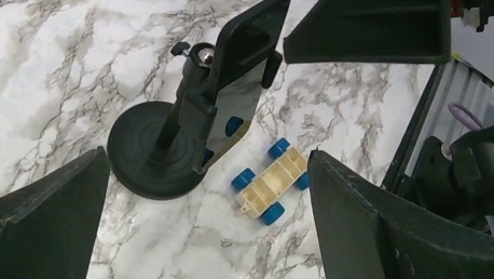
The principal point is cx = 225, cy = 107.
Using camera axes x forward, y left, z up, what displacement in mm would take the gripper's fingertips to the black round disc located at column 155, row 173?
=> (286, 65, -49)
